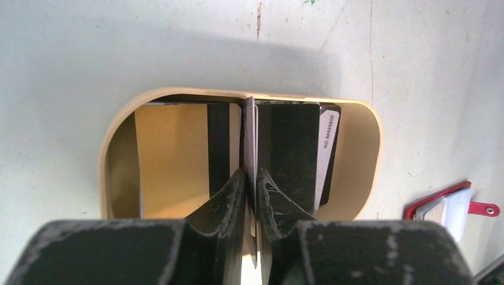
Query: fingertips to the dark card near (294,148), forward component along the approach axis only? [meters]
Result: 0.026 m from the fingertips.
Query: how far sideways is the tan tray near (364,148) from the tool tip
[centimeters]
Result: About 9.2 cm to the right, I think.
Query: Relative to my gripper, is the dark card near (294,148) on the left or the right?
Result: Going by the photo, right.
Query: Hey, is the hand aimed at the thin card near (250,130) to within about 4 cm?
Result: yes
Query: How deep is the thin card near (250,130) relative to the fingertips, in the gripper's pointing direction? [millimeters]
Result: That'd be 15 mm.
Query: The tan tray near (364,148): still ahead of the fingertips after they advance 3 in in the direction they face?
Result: no
